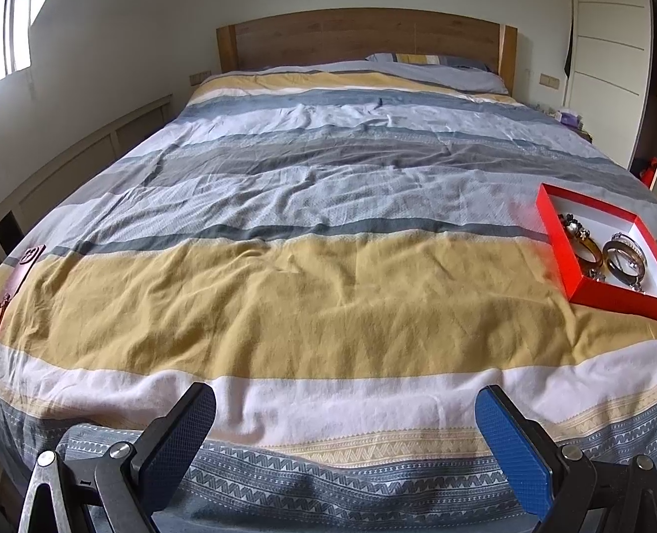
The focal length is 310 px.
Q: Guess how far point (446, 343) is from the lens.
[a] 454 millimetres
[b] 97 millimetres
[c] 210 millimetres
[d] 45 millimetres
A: [c]
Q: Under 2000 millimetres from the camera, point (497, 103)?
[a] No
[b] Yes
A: [b]
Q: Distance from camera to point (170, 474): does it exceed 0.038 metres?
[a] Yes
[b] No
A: [a]
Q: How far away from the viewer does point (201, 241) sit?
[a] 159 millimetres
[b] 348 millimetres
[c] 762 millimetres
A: [b]
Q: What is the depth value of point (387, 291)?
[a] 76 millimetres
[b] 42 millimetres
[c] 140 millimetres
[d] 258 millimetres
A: [d]
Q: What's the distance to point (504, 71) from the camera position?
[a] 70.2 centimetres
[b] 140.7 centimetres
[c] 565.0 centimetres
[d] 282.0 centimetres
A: [b]
